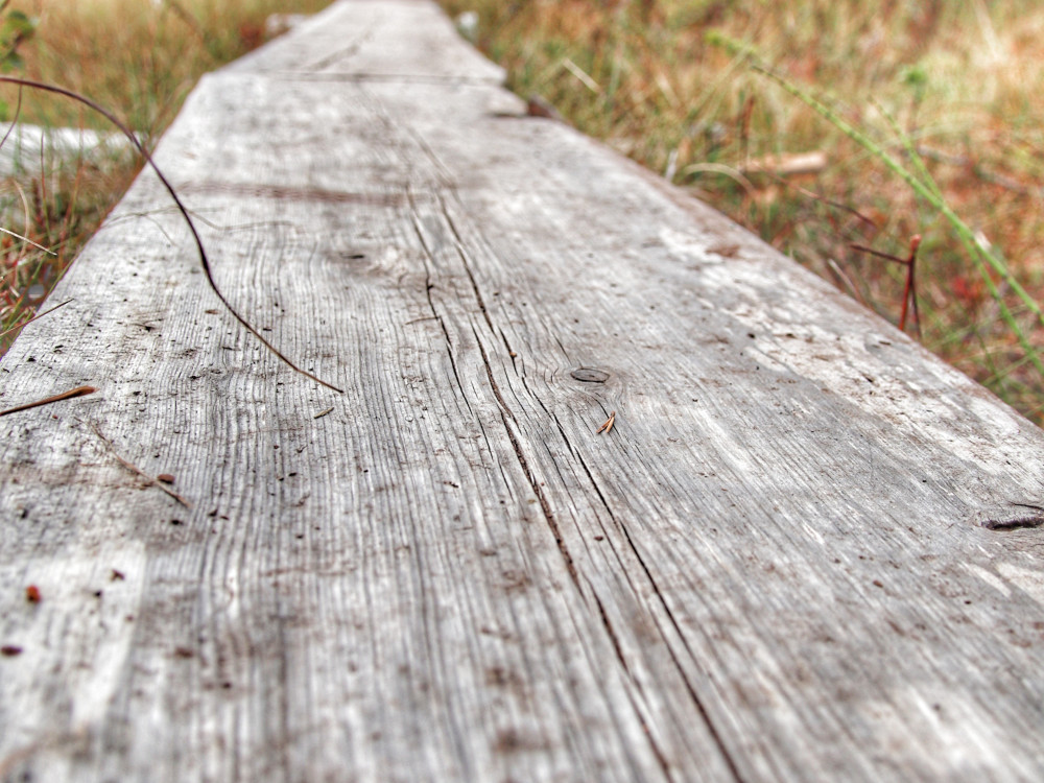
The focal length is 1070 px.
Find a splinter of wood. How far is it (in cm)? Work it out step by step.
Pixel: (137, 469)
Edge pixels: (88, 423), (190, 507)
Apparent size = sqrt((190 - 88)**2 + (507 - 423)**2) = 132 px
True size ~ 3.3 cm
Distance = focal length * true size / apparent size = 1070 * 3.3 / 132 = 26.8 cm
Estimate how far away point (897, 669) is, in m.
0.230
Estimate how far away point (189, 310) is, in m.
0.344
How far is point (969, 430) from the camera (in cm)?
31.1
